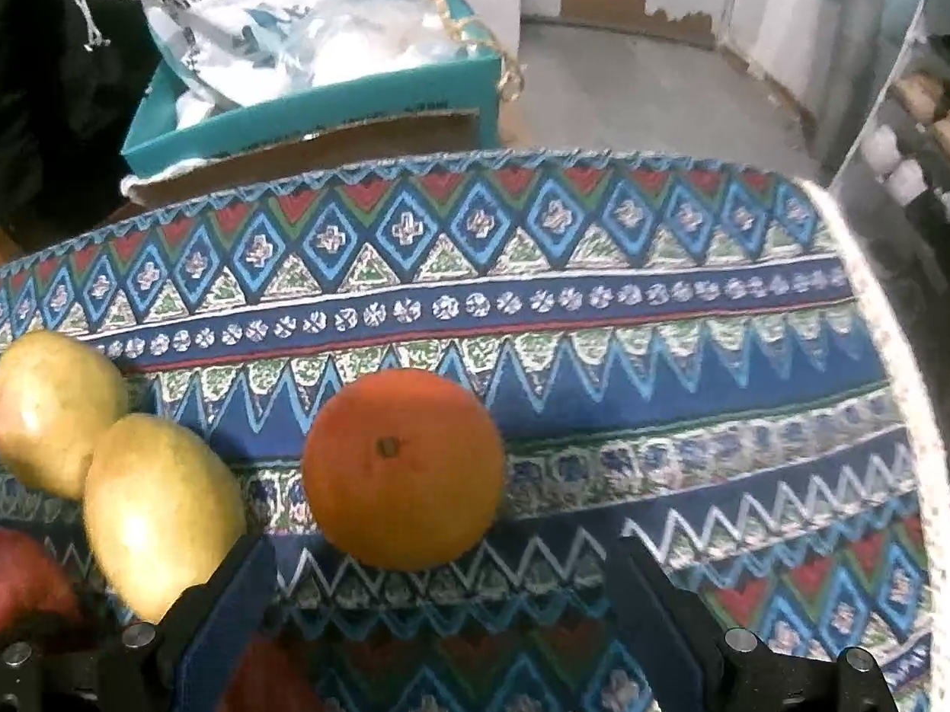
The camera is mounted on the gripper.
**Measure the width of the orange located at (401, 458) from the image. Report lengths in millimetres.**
63

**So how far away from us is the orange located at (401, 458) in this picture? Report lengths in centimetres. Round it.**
13

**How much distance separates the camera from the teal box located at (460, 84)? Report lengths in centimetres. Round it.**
33

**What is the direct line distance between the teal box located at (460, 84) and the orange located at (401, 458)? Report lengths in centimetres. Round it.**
36

